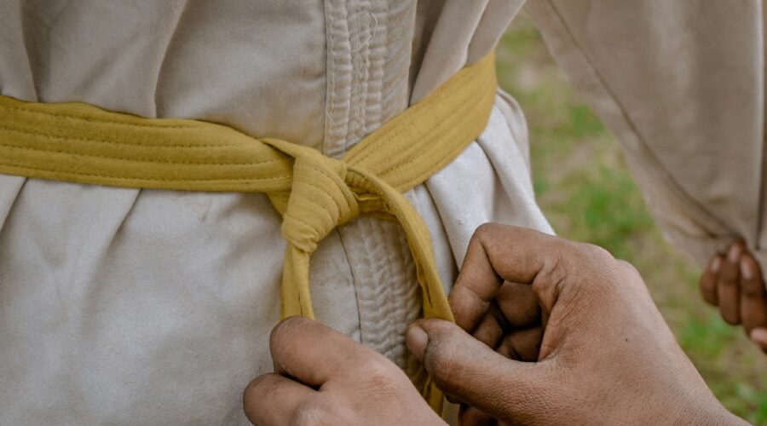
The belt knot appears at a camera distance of 71cm.
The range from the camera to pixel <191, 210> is 72cm.
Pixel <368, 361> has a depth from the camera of 69cm.
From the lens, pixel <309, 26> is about 70cm away.
